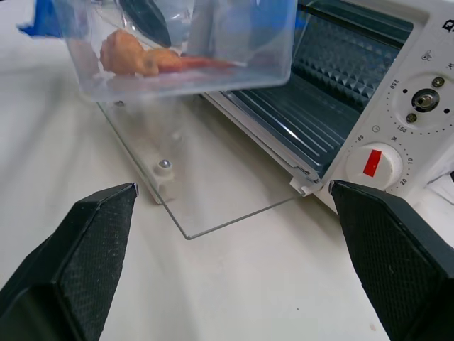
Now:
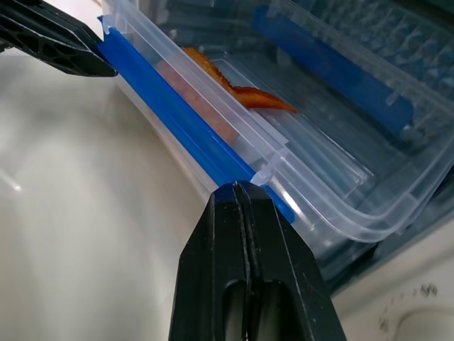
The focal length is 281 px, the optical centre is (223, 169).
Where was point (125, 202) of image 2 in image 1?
[205, 143]
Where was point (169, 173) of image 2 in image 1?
[226, 131]
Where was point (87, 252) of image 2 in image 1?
[192, 162]
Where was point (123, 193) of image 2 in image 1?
[203, 139]
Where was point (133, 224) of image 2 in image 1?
[212, 153]
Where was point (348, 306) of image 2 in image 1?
[338, 161]
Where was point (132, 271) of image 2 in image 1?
[218, 171]
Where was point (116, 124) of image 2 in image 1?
[188, 107]
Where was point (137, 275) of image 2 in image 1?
[221, 173]
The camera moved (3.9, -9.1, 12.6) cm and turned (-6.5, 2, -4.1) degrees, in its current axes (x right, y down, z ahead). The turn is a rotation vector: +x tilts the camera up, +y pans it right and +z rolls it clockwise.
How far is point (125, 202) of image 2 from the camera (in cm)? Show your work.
Same point in image 1: (205, 143)
Lens distortion: small
Without the rotation = (205, 143) rotated by (6.5, -2, 4.1) degrees = (198, 109)
Disparity in y = 109 - 202 = -93 px
Pixels from centre = 109 - 169 = -60 px
Depth = (focal length · move down - pixels from centre · move ahead) / disparity = (281 · (-9.1) - (-60) · 12.6) / (-93) = (-2557.1 - (-756)) / (-93) = -1801.1 / (-93) = 19.4 cm
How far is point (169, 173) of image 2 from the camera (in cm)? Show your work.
Same point in image 1: (226, 131)
Lens distortion: small
Without the rotation = (226, 131) rotated by (6.5, -2, 4.1) degrees = (220, 98)
Disparity in y = 98 - 173 = -75 px
Pixels from centre = 98 - 169 = -71 px
Depth = (focal length · move down - pixels from centre · move ahead) / disparity = (281 · (-9.1) - (-71) · 12.6) / (-75) = (-2557.1 - (-894.6)) / (-75) = -1662.5 / (-75) = 22.2 cm
